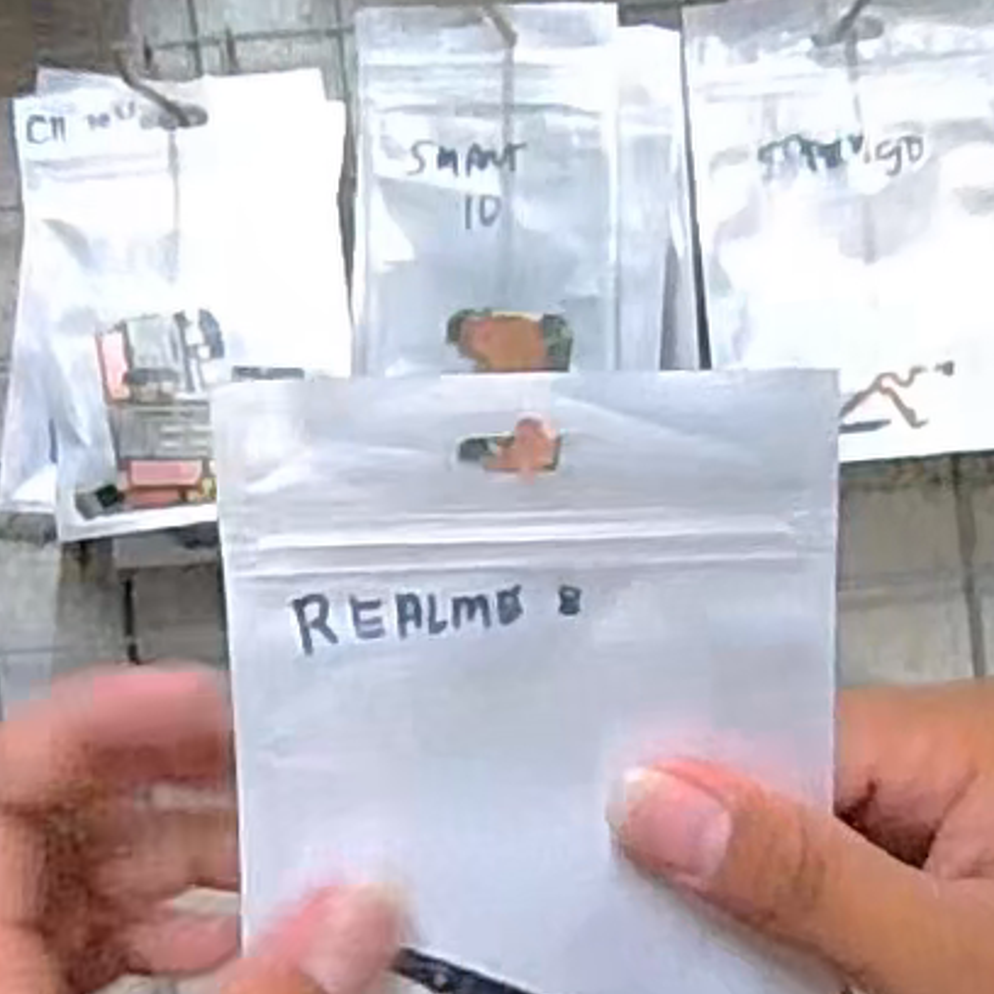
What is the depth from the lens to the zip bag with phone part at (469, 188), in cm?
44.7
